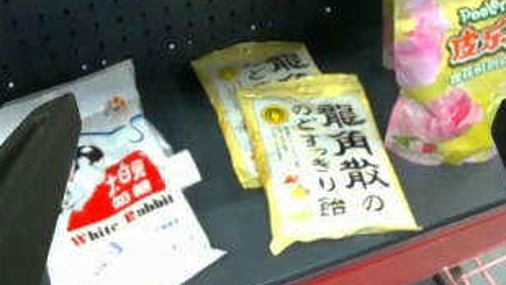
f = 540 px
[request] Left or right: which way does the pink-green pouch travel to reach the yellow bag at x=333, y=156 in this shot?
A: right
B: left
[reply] B
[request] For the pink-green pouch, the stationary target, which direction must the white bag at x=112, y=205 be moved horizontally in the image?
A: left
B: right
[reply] B
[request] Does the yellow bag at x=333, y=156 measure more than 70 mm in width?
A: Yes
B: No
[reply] A
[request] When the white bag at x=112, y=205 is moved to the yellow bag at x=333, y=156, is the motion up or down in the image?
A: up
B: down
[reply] A
